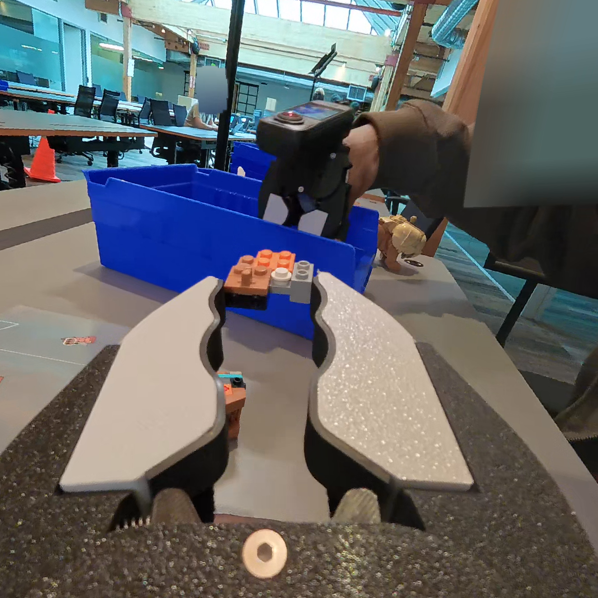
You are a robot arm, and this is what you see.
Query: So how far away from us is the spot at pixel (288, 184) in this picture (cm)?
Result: 37.0 cm.
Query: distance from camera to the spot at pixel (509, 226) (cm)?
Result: 43.6 cm.
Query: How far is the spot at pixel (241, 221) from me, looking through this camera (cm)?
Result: 31.6 cm.
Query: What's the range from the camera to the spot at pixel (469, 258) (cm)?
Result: 405.5 cm.
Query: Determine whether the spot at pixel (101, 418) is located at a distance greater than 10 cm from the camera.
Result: No.
